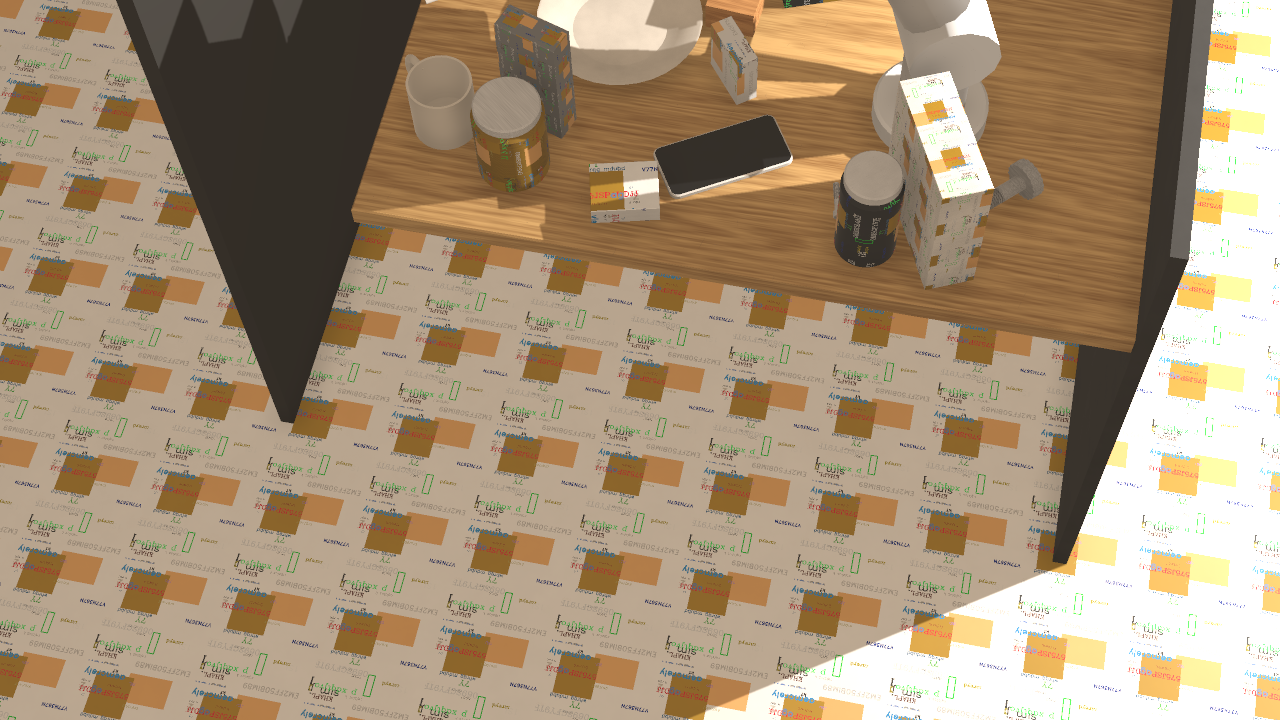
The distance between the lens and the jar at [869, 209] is 2.29 m.
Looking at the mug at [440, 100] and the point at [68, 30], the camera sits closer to the mug at [440, 100].
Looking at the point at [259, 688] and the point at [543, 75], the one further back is the point at [259, 688].
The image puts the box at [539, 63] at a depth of 2.38 m.
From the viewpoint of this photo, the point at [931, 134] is 2.26 m away.
